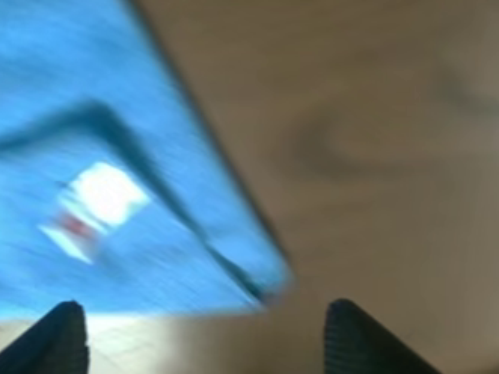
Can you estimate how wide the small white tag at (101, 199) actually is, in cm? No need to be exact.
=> 3 cm
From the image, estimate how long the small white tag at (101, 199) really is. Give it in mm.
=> 47 mm
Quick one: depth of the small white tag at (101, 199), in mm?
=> 225 mm
